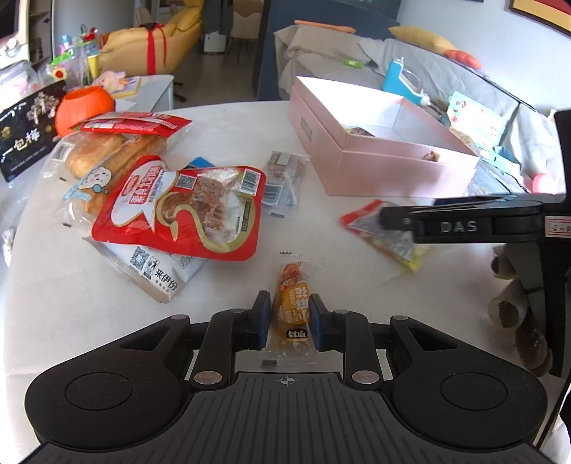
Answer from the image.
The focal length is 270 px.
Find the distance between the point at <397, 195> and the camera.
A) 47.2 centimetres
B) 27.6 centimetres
B
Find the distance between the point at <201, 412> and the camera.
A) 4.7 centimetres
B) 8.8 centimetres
A
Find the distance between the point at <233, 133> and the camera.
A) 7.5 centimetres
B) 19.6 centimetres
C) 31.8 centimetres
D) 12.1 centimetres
C
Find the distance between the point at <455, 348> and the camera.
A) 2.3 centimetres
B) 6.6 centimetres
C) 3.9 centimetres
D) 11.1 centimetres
B
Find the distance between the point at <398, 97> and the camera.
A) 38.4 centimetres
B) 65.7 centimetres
A
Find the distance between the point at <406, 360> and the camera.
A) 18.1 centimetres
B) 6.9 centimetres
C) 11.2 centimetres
B
